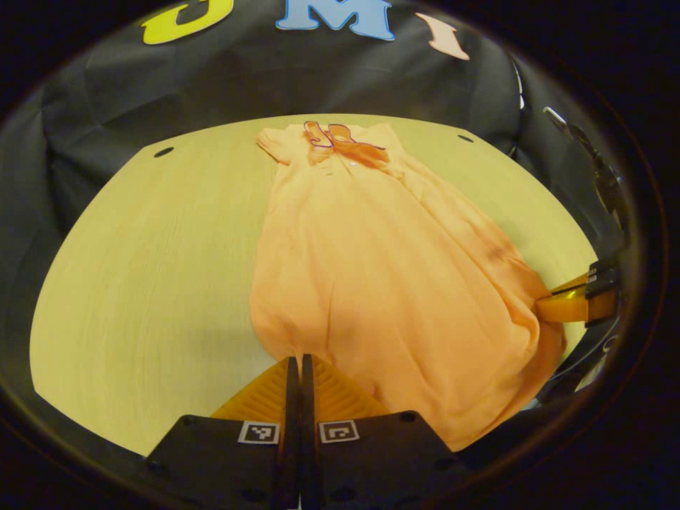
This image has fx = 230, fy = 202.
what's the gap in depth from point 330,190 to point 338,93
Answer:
0.252 meters
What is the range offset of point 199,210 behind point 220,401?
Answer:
0.120 meters
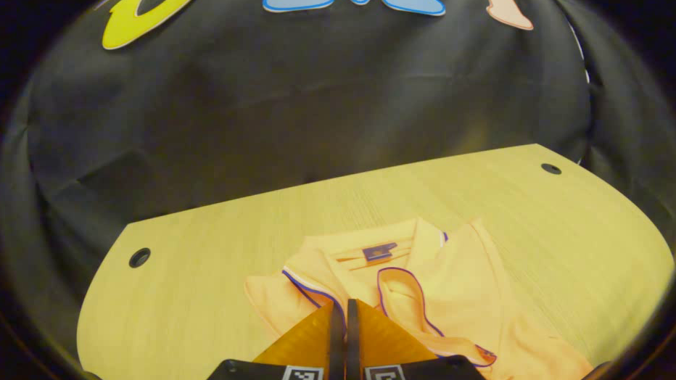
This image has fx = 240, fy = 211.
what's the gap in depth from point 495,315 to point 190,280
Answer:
0.096 meters
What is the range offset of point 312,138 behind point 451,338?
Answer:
0.284 meters
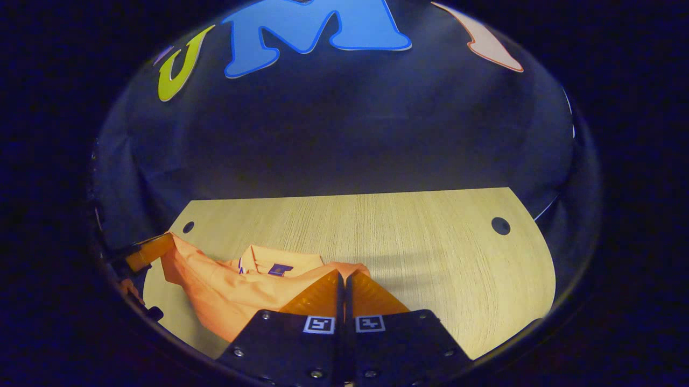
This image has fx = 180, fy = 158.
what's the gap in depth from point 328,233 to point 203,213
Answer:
0.094 meters
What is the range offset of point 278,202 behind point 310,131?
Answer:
0.111 meters
